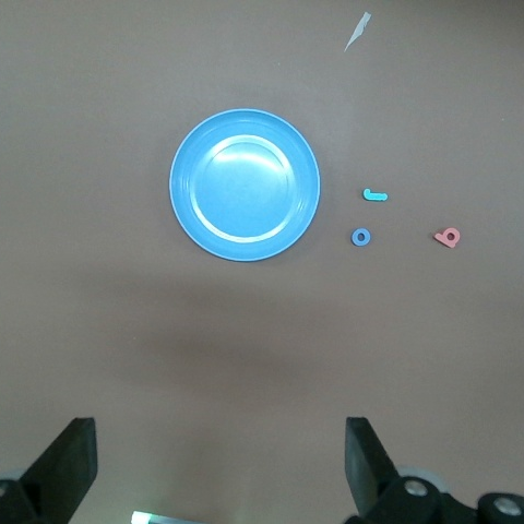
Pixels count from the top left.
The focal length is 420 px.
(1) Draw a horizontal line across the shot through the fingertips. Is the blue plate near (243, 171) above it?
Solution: yes
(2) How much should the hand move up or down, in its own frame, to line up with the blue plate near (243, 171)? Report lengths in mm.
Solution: 153 millimeters up
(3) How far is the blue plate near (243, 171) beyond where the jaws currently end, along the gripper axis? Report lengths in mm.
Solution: 420 millimeters
